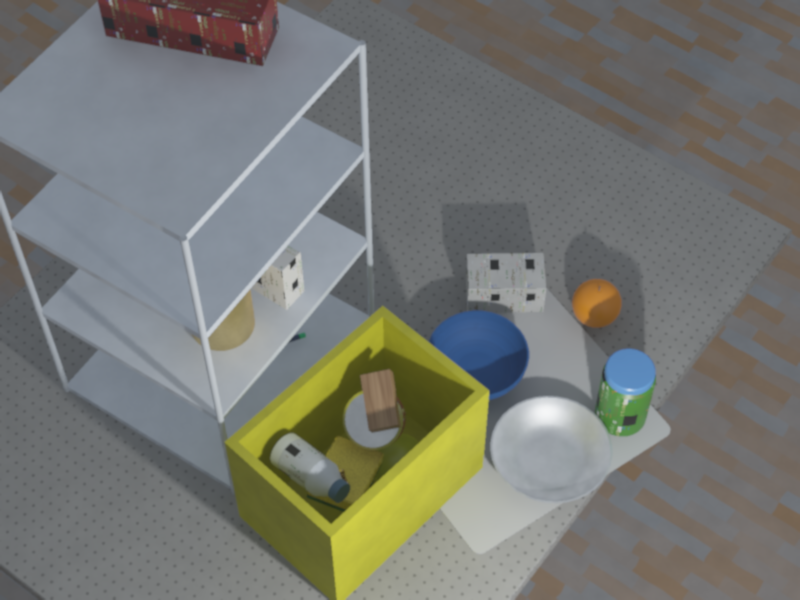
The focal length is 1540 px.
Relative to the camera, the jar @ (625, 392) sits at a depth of two hundred eighteen centimetres.
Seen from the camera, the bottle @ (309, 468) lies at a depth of two hundred six centimetres.
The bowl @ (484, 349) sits two hundred thirty-seven centimetres from the camera.
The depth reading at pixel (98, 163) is one hundred seventy-nine centimetres.
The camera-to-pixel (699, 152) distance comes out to three hundred sixty-six centimetres.
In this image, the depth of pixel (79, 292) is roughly two hundred eighteen centimetres.
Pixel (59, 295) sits two hundred eighteen centimetres from the camera.
